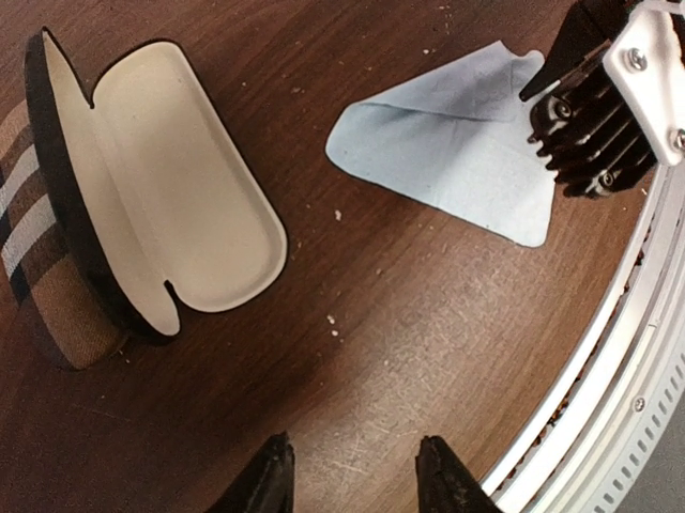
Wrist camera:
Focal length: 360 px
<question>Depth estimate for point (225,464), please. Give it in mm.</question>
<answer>about 156 millimeters</answer>
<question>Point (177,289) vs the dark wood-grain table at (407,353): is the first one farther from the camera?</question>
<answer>no</answer>
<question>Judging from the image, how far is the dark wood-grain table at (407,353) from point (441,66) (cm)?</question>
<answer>about 16.9 centimeters</answer>
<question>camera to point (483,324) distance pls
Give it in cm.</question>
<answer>about 17.9 centimeters</answer>
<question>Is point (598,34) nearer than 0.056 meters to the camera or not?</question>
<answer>no</answer>
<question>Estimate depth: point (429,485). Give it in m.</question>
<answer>about 0.075 meters</answer>
